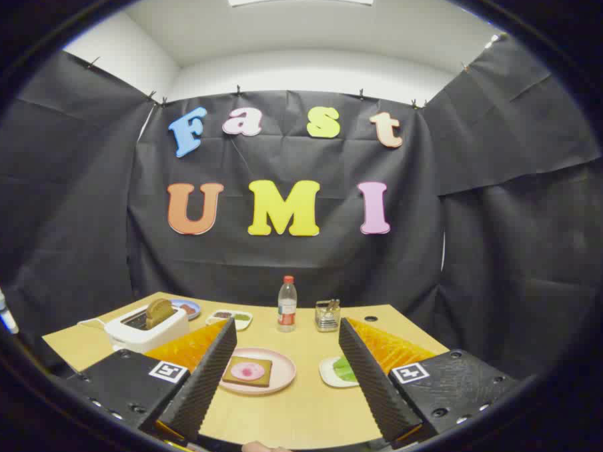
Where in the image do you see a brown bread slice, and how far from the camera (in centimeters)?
(159, 312), 33.5 centimeters

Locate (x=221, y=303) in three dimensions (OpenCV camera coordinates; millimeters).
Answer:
(-377, 418, 904)

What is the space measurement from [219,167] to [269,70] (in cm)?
94.6

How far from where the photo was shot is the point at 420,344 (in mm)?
494

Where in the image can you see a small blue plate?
(189, 309)

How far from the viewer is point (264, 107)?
1.084 metres

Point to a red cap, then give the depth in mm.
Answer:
(288, 280), 671 mm

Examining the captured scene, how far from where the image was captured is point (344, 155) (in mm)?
1087

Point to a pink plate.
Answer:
(281, 377)

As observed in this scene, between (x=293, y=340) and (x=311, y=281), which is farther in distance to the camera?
(x=311, y=281)

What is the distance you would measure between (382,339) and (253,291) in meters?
1.004

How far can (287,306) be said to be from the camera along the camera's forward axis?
0.655 m

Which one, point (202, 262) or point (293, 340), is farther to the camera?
point (202, 262)

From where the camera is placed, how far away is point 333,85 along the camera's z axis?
1107mm

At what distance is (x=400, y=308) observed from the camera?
3.391 ft

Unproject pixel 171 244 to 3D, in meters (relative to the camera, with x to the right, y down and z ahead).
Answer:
(-0.688, 0.112, 0.982)

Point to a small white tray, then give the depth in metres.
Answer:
[329, 373], 0.398 metres

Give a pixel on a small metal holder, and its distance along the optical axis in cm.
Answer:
[327,315], 67.8 cm

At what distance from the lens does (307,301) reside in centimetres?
103.7

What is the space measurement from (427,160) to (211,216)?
125.2 cm

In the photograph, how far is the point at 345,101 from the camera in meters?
1.094

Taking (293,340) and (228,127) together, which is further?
(228,127)

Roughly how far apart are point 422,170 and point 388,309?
0.867m
